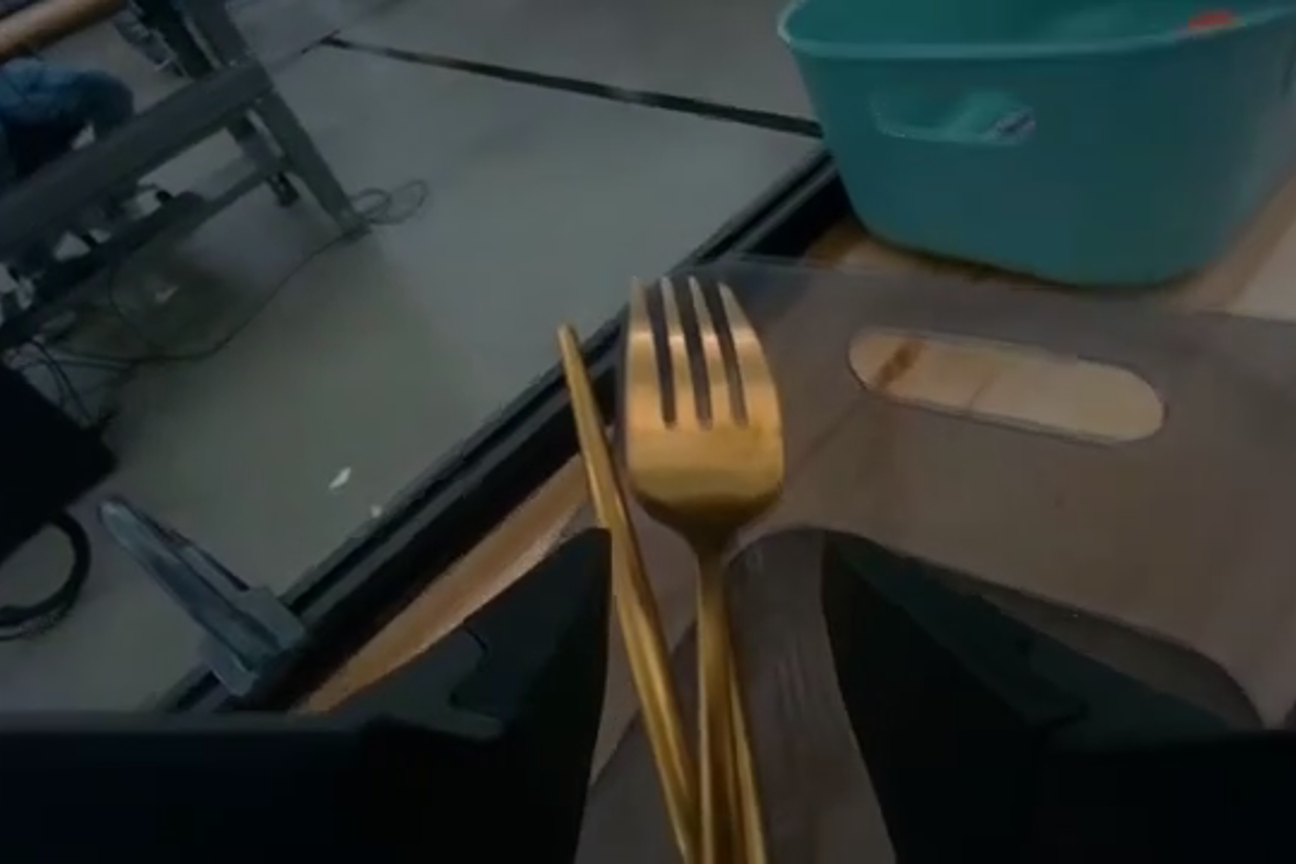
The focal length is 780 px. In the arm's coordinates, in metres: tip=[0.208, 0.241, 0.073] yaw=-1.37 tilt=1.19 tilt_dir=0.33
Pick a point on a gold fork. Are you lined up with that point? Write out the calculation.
Gold fork: pixel (704, 457)
Spot straight below the gripper: (824, 799)
Gap right in the picture ≈ -0.003 m
Gap up in the picture ≈ 0.022 m
Picture right, in the arm's axes = (cos(yaw), sin(yaw)) = (cos(-1.37), sin(-1.37)) = (0.199, -0.980)
Picture up, in the arm's axes = (-sin(yaw), cos(yaw)) = (0.980, 0.199)
Move = gap right * picture right + gap up * picture up = -0.003 * (0.199, -0.980) + 0.022 * (0.980, 0.199) = (0.021, 0.007) m
Target = tip + move = (0.208, 0.241) + (0.021, 0.007) = (0.229, 0.248) m
Distance to move = sqrt(0.021^2 + 0.007^2) = 0.022 m
Lined up (within 0.02 m)? 0.022 >= 0.02, so no
